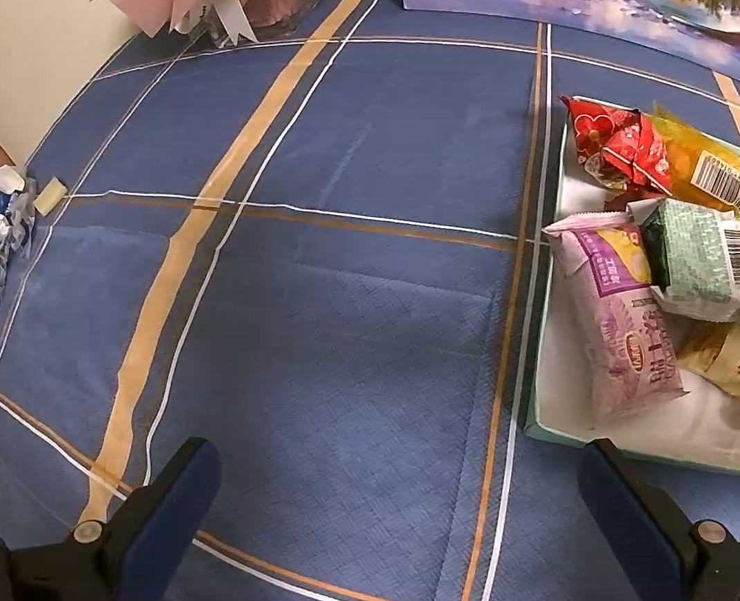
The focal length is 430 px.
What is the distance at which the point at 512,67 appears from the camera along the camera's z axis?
31.8 cm

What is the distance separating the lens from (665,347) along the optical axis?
16.3 centimetres

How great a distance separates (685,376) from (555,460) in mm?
91

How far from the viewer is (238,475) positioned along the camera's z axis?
20.7 centimetres

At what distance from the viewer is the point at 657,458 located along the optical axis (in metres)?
0.151

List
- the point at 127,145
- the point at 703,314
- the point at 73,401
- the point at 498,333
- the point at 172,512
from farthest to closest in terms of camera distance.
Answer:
the point at 127,145 > the point at 73,401 > the point at 498,333 > the point at 703,314 > the point at 172,512

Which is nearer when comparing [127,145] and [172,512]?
[172,512]

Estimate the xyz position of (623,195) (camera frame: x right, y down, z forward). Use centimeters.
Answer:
(15.5, -6.7, 22.2)

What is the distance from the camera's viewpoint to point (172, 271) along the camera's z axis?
0.278 m

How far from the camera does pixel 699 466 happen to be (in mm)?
142

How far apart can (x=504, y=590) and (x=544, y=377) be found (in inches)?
4.34

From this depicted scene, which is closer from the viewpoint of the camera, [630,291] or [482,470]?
[630,291]

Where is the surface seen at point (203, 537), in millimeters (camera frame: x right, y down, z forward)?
(-94, 129, 194)

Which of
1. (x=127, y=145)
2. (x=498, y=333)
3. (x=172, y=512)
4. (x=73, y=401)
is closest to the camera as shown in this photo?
(x=172, y=512)

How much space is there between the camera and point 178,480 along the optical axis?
81mm

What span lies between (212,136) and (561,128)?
11.42 inches

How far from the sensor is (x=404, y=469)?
19.6 cm

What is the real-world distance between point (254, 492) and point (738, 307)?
0.263 m

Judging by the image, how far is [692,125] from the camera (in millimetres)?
262

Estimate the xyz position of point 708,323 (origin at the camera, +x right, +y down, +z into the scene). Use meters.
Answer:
(0.176, 0.010, 0.169)

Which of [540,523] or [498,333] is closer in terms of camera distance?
[540,523]

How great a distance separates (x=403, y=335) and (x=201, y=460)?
0.149 m

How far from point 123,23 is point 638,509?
870mm
